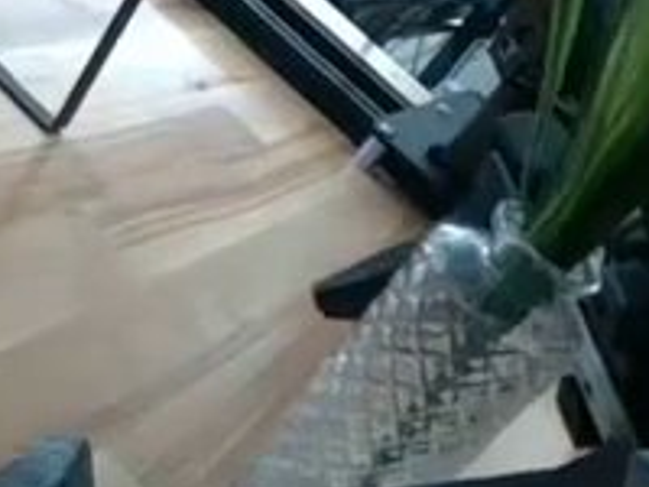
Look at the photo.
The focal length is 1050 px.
The camera is separated from the surface at (30, 27) by 51.5 centimeters.
The surface at (296, 112) is at a depth of 65.0 centimeters.
The distance between the camera and the surface at (238, 313) comes out to 44.0 centimeters.
From where the picture was taken, the surface at (387, 193) is about 64.5 centimeters away.
Of the surface at (251, 112) and the surface at (277, 423), the shallower in depth is the surface at (277, 423).
The image puts the surface at (426, 170) at a depth of 63.7 centimeters.
